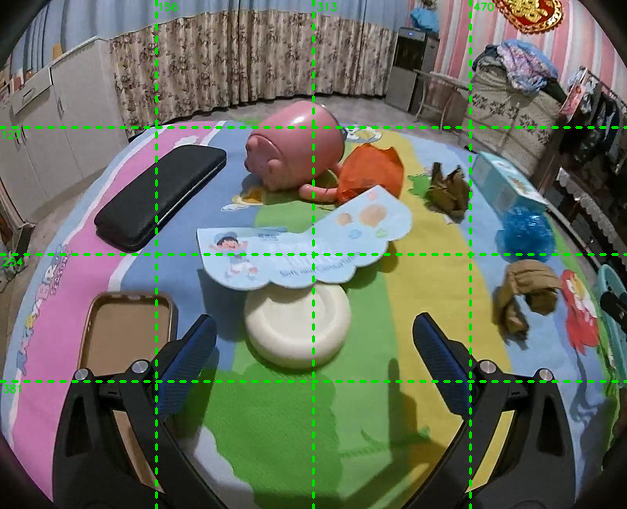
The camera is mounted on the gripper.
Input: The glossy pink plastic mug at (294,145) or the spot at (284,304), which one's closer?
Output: spot at (284,304)
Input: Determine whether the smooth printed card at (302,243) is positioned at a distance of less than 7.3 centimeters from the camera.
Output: nope
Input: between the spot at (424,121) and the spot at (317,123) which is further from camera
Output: spot at (424,121)
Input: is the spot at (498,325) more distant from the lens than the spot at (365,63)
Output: nope
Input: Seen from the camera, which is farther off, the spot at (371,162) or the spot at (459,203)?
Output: spot at (371,162)
